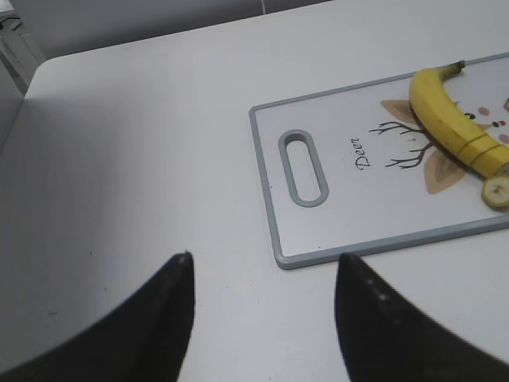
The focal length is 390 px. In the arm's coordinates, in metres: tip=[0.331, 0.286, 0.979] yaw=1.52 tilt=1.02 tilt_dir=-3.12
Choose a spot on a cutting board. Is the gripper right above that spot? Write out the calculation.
Cutting board: at (358, 182)
Spot straight below the gripper: below the image
Gap right in the image ≈ 0.076 m
Gap up in the image ≈ 0.187 m
Image right, in the arm's axes = (cos(yaw), sin(yaw)) = (cos(1.52), sin(1.52)) = (0.051, 0.999)
Image up, in the arm's axes = (-sin(yaw), cos(yaw)) = (-0.999, 0.051)
Move = gap right · image right + gap up · image up = 0.076 · (0.051, 0.999) + 0.187 · (-0.999, 0.051) = (-0.183, 0.085) m
Target = tip + move = (0.331, 0.286) + (-0.183, 0.085) = (0.148, 0.371) m
Length of the move = √((-0.183)² + 0.085²) = 0.202 m
Lined up (within 0.02 m)? 0.202 ≥ 0.02, so no
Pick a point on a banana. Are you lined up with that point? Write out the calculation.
Banana: at (462, 137)
Spot straight below the gripper: below the image
Gap right in the image ≈ 0.172 m
Gap up in the image ≈ 0.209 m
Image right, in the arm's axes = (cos(yaw), sin(yaw)) = (cos(1.52), sin(1.52)) = (0.051, 0.999)
Image up, in the arm's axes = (-sin(yaw), cos(yaw)) = (-0.999, 0.051)
Move = gap right · image right + gap up · image up = 0.172 · (0.051, 0.999) + 0.209 · (-0.999, 0.051) = (-0.200, 0.182) m
Target = tip + move = (0.331, 0.286) + (-0.200, 0.182) = (0.131, 0.468) m
Length of the move = √((-0.200)² + 0.182²) = 0.270 m
Lined up (within 0.02 m)? 0.270 ≥ 0.02, so no
